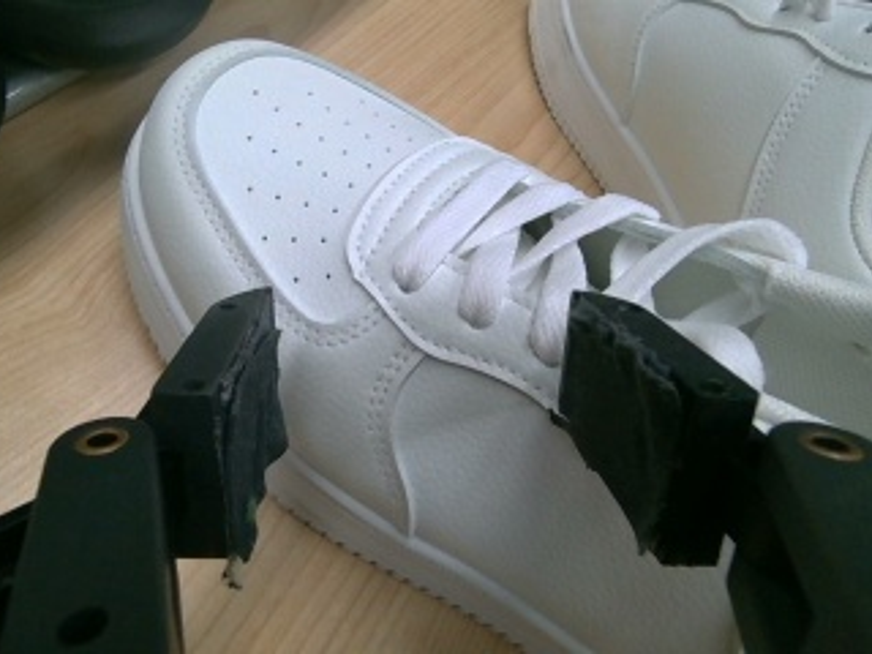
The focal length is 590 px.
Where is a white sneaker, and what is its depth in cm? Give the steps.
Pixel: (309, 192)
Opposite edges: (433, 593), (578, 193)
Size in the image = sqrt((578 - 433)**2 + (593 - 193)**2) = 425 px
Real size ~ 10.5 cm
Depth = focal length * real size / size in the image = 590 * 10.5 / 425 = 14.6 cm
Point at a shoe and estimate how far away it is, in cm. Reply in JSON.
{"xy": [745, 107], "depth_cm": 20.8}
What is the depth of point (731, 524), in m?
0.072
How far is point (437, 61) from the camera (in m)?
0.267
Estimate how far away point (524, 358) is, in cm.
11.7
